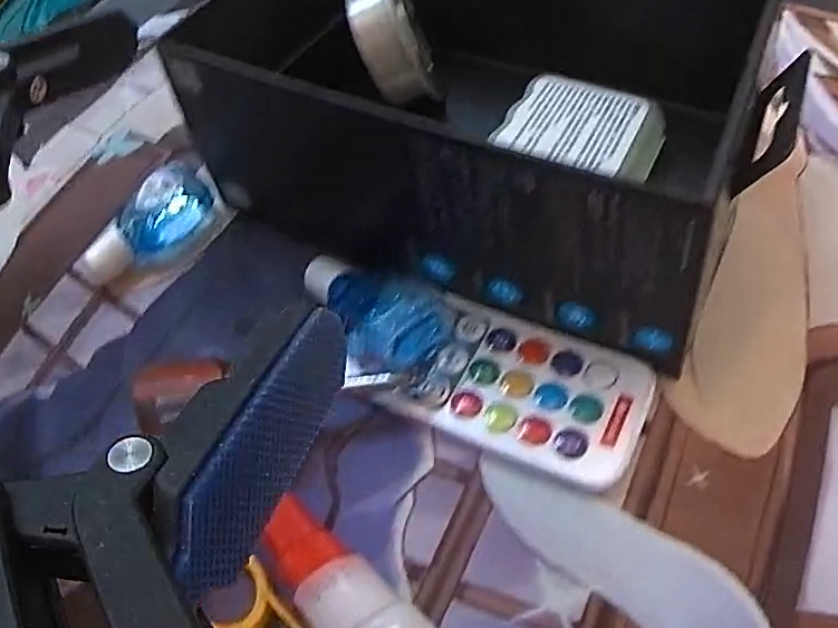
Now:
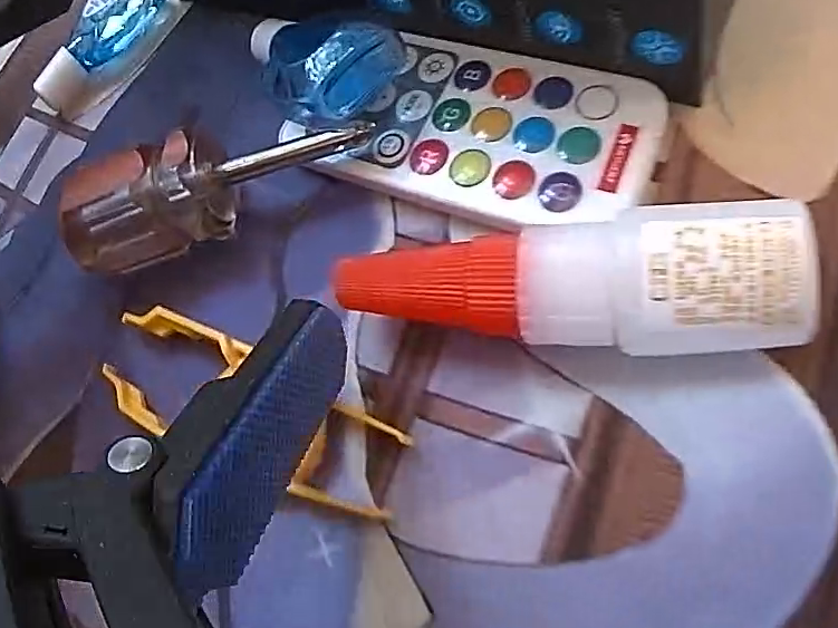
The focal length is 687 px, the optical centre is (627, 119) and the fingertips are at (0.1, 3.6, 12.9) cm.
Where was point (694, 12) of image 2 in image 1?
[686, 319]
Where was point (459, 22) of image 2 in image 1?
[493, 296]
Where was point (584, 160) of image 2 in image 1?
[589, 421]
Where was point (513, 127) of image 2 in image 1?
[534, 389]
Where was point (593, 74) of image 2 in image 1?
[598, 350]
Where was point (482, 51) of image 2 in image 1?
[509, 319]
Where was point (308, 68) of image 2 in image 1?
[374, 327]
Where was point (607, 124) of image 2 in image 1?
[609, 394]
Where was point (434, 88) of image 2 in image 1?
[469, 347]
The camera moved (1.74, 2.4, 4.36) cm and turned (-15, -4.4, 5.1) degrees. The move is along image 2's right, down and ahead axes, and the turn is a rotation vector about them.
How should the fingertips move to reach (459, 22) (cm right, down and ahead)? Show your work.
Match in image 1: (493, 296)
Lens distortion: small
With the camera's turn undone = (493, 296) rotated by (15, 4.4, -5.1) degrees = (558, 120)
Disparity in x = 558 - 459 = 99 px
Pixels from centre = 558 - 627 = -69 px
Depth = (focal length * move right - pixels from centre * move ahead) / disparity = (687 * 1.74 - (-69) * 4.36) / 99 = (1195.38 - (-300.84)) / 99 = 1496.22 / 99 = 15.1 cm
Right of the camera = (x - centre x) * depth / focal length = (459 - 627) * 15.1 / 687 = -3.7 cm
Down from the camera = (y - centre y) * depth / focal length = (22 - 119) * 15.1 / 687 = -2.1 cm
Offset = (right, down, depth) - fingertips = (-3.7, -2.1, 15.1) - (0.1, 3.6, 12.9) = (-3.8, -5.7, 2.2) cm
Between the fingers? no
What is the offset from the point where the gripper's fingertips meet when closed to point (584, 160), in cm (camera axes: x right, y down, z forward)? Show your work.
Match in image 1: (589, 421)
Lens distortion: significant, but it mostly cancels in the depth
With the camera's turn undone = (589, 421) rotated by (15, 4.4, -5.1) degrees = (660, 224)
Disparity in x = 660 - 584 = 76 px
Pixels from centre = 660 - 627 = 33 px
Depth = (focal length * move right - pixels from centre * move ahead) / disparity = (687 * 1.74 - 33 * 4.36) / 76 = (1195.38 - 143.88) / 76 = 1051.5 / 76 = 13.8 cm
Right of the camera = (x - centre x) * depth / focal length = (584 - 627) * 13.8 / 687 = -0.9 cm
Down from the camera = (y - centre y) * depth / focal length = (160 - 119) * 13.8 / 687 = 0.8 cm
Offset = (right, down, depth) - fingertips = (-0.9, 0.8, 13.8) - (0.1, 3.6, 12.9) = (-1.0, -2.8, 0.9) cm
Between the fingers? no
